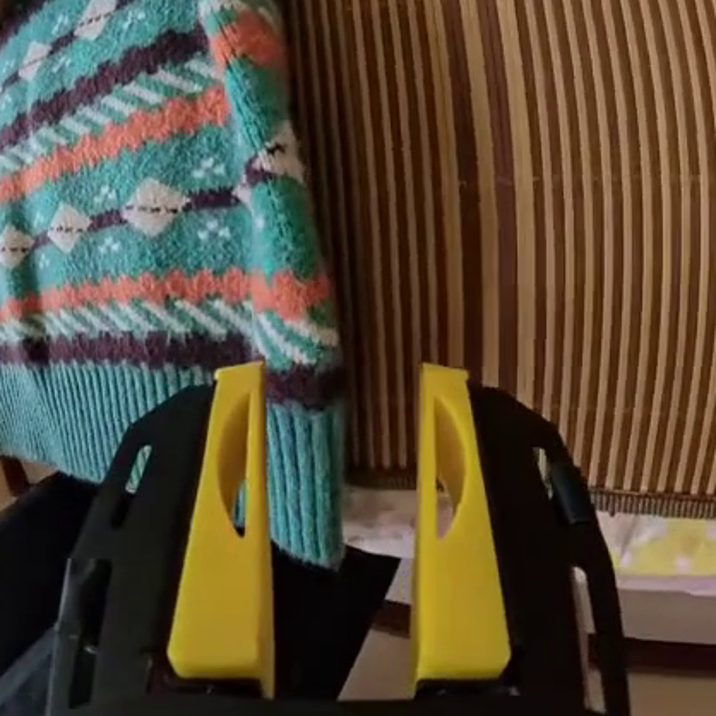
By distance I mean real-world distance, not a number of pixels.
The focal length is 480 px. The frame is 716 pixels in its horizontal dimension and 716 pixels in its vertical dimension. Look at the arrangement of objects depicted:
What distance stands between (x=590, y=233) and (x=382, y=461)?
14.0 cm

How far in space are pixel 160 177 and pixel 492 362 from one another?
0.625 ft

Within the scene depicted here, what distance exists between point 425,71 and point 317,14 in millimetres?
63

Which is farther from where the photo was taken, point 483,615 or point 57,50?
point 57,50

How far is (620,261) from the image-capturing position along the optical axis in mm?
174

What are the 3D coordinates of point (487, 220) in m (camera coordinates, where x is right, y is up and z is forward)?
(0.054, 0.057, 0.192)

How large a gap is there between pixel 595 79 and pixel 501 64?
3.9 cm

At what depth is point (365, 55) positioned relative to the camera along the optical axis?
0.636 ft

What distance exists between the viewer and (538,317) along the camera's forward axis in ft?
0.627

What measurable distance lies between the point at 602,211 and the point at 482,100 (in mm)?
67

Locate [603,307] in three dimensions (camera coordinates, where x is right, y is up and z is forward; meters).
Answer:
(0.099, 0.021, 0.180)

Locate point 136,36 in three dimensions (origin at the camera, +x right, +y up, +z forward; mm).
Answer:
(-121, 181, 217)

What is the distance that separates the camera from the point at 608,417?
0.614ft

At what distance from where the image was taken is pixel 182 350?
0.801ft

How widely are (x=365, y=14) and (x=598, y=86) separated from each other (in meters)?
0.107

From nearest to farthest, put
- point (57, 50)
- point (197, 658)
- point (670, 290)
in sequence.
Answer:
point (197, 658) → point (670, 290) → point (57, 50)

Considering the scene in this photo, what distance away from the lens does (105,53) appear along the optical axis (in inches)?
8.93

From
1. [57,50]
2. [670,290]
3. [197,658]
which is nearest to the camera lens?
[197,658]

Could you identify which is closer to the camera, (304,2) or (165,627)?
(165,627)

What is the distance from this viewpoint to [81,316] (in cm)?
27.9

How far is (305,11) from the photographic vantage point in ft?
0.652

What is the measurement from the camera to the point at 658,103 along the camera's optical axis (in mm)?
156

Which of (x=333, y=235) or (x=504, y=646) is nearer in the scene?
(x=504, y=646)
